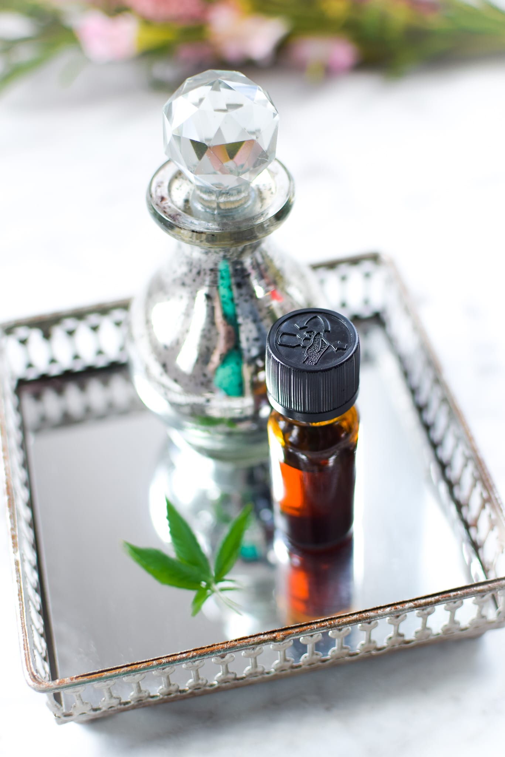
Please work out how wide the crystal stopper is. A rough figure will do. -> 0.04 meters or so.
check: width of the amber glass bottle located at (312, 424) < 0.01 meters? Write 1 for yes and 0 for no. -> 0
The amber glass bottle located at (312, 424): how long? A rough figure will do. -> 0.07 meters or so.
